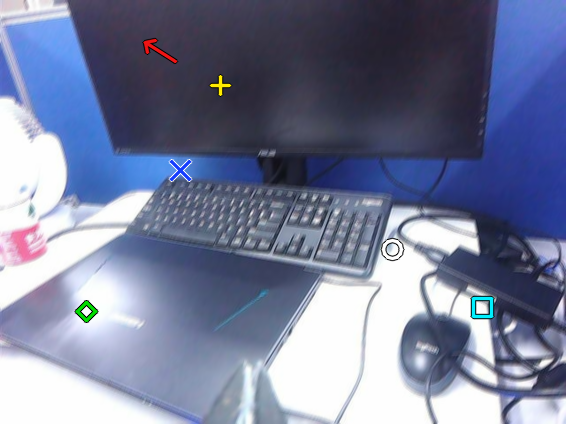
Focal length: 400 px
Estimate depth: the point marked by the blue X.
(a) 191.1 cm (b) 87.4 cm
b

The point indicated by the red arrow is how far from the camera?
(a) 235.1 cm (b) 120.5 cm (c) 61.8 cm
c

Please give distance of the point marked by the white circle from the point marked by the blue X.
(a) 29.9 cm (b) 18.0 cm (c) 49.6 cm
c

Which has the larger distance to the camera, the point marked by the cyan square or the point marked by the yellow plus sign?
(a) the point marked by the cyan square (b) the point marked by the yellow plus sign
b

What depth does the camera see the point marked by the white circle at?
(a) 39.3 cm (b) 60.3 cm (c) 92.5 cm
b

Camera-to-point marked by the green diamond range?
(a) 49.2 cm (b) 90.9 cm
a

